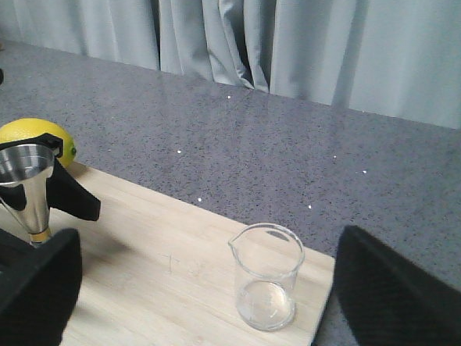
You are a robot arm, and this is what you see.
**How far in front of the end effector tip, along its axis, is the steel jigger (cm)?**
About 14.9 centimetres.

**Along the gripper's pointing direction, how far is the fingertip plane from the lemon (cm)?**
About 29.0 centimetres.

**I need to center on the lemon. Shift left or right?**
Left.

